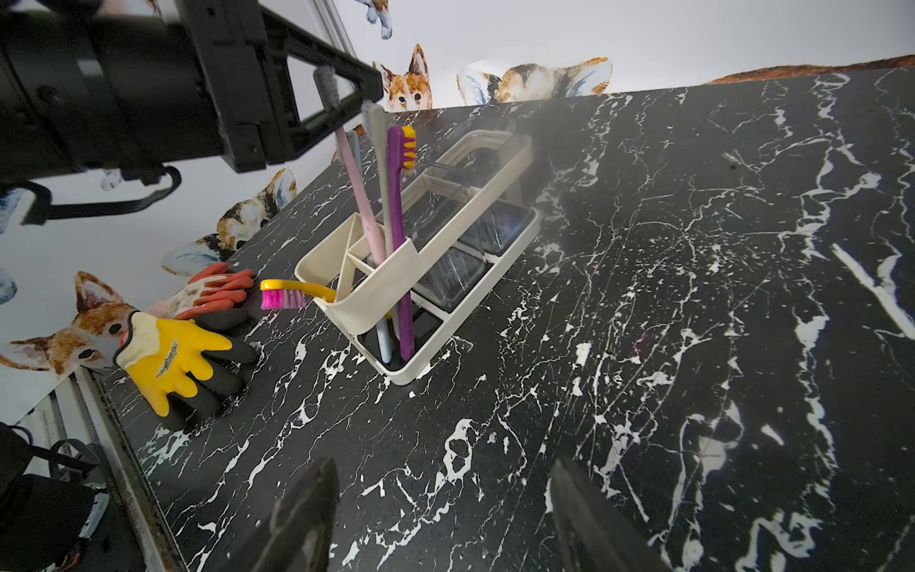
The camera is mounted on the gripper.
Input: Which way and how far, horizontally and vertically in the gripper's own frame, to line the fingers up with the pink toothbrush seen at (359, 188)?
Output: left: 5.9 centimeters, up: 4.8 centimeters
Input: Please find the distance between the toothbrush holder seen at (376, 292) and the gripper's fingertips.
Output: 15.0 centimeters
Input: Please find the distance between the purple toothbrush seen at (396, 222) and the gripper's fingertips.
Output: 16.0 centimeters
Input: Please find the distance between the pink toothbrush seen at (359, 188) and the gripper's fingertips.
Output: 17.6 centimeters
